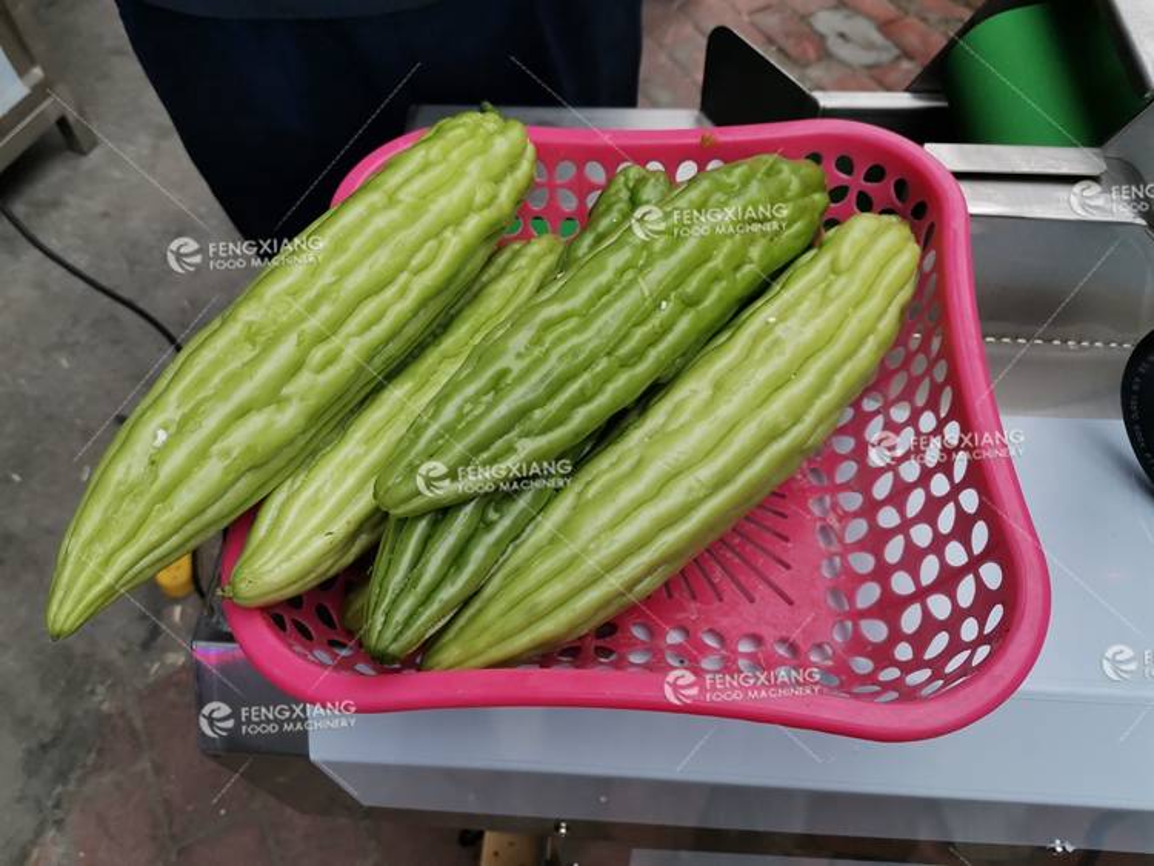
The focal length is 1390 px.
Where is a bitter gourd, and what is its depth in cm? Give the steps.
Position in the image: (291, 357)
Edges: (46, 616), (517, 126)
Apparent size = sqrt((517 - 46)^2 + (616 - 126)^2) = 680 px
Physical size: about 28.1 cm
Depth = focal length * physical size / apparent size = 1390 * 28.1 / 680 = 57.4 cm
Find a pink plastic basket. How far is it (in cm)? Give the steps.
Position in the image: (820, 551)
Edges: (303, 699), (987, 391)
Apparent size = sqrt((987 - 303)^2 + (699 - 391)^2) = 750 px
Physical size: about 32.7 cm
Depth = focal length * physical size / apparent size = 1390 * 32.7 / 750 = 60.6 cm
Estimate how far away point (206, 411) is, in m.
0.563
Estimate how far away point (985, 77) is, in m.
0.754
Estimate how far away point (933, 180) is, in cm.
63.8
